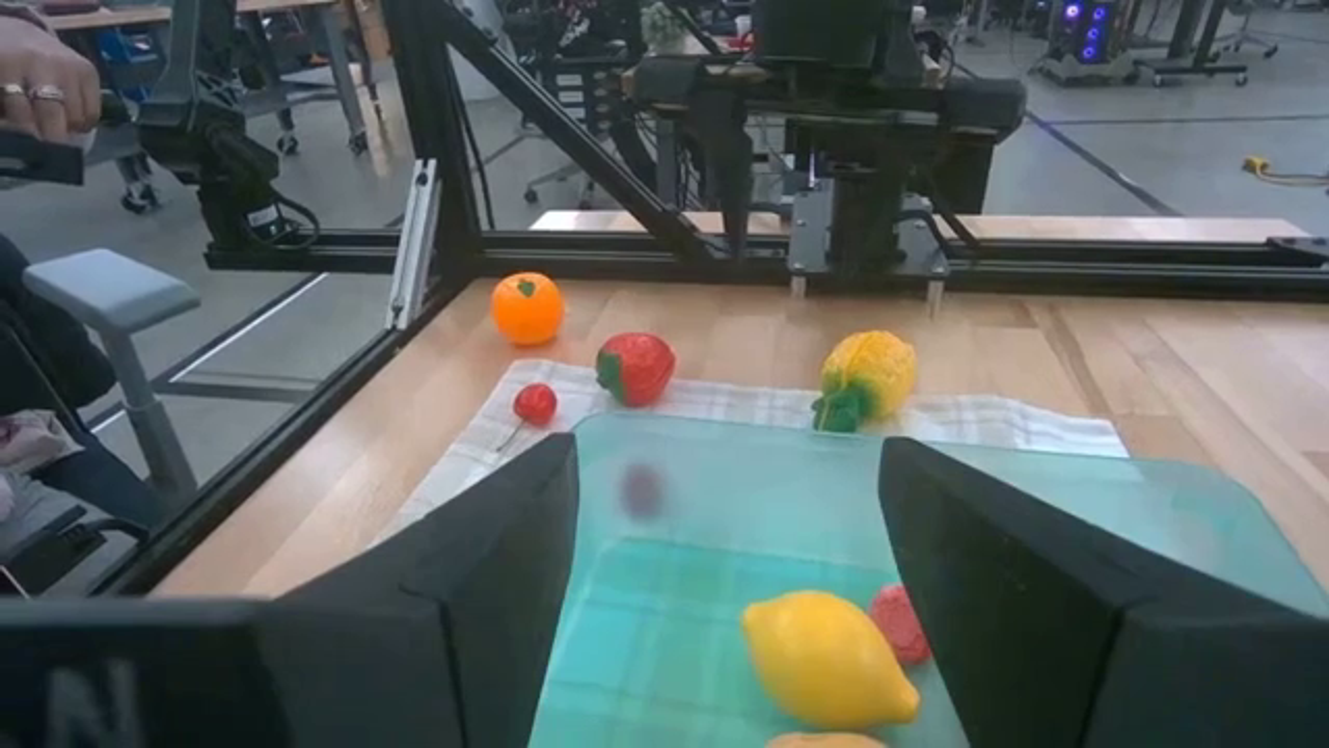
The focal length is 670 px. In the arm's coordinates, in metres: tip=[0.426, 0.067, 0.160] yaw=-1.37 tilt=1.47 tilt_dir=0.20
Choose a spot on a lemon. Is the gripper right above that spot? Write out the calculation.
Lemon: pixel (833, 678)
Going straight down, the gripper lands: below the image
Error right in the image: about 0.040 m
Error up in the image: about 0.063 m
Image right, in the arm's axes = (cos(yaw), sin(yaw)) = (cos(-1.37), sin(-1.37)) = (0.199, -0.980)
Image up, in the arm's axes = (-sin(yaw), cos(yaw)) = (0.980, 0.199)
Move = error right * image right + error up * image up = 0.040 * (0.199, -0.980) + 0.063 * (0.980, 0.199) = (0.070, -0.027) m
Goal = tip + move = (0.426, 0.067) + (0.070, -0.027) = (0.496, 0.040) m
Distance to move = sqrt(0.070^2 + (-0.027)^2) = 0.075 m
Lined up (within 0.02 m)? 0.075 >= 0.02, so no
